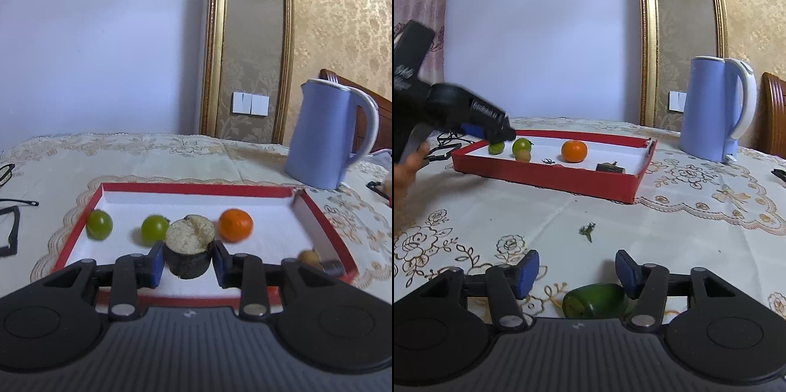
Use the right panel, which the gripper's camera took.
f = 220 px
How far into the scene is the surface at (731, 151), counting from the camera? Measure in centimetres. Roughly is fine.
The camera is 41 cm from the surface at (731, 151).
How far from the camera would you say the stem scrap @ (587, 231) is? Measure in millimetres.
The stem scrap @ (587, 231) sits about 209 mm away.
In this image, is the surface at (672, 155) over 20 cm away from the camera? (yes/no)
Yes.
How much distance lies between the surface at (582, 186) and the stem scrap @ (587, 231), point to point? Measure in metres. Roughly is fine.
I'd say 0.07 m.
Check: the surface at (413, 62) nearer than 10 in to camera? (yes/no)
Yes.
